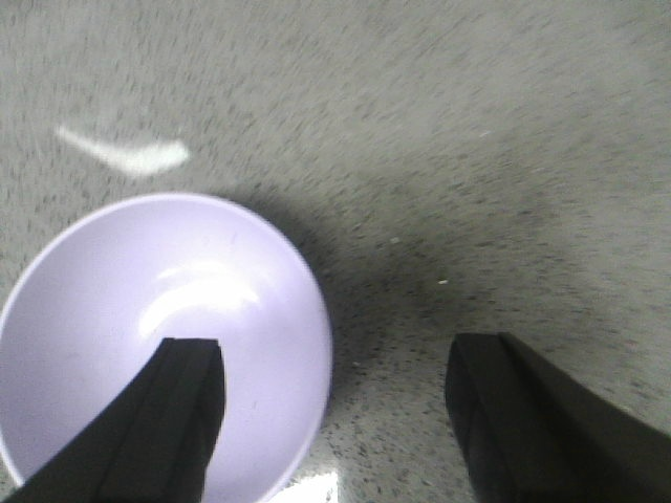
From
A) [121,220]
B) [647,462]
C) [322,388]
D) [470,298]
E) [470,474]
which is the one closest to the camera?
[647,462]

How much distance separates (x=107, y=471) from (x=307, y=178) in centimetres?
21.3

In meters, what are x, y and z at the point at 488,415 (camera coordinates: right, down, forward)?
(0.025, 0.030, 0.086)

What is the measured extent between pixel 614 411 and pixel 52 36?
1.123 ft

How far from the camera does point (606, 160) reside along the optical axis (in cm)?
27.2

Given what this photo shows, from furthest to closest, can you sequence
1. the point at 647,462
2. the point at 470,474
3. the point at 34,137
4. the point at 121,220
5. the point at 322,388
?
the point at 34,137
the point at 121,220
the point at 322,388
the point at 470,474
the point at 647,462

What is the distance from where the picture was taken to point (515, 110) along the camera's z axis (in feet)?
0.923

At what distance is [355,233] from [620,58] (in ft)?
0.574

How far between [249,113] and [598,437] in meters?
0.250

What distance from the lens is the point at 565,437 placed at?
0.254 feet

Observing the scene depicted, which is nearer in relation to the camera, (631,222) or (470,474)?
(470,474)

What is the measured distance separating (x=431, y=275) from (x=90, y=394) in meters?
0.165

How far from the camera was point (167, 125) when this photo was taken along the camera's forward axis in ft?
0.947

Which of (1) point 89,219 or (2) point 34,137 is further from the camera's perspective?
(2) point 34,137

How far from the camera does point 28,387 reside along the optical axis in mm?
207

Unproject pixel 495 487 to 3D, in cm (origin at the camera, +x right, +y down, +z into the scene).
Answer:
(2.5, 3.9, 8.1)

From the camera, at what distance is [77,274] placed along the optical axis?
0.223 meters

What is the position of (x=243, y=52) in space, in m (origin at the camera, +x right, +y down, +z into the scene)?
(-0.052, -0.104, 0.299)

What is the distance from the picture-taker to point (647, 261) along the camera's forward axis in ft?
0.843

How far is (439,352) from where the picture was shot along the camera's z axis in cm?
25.2

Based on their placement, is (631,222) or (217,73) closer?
(631,222)

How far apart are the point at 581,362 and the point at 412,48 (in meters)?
0.187

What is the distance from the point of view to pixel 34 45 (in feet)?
1.012
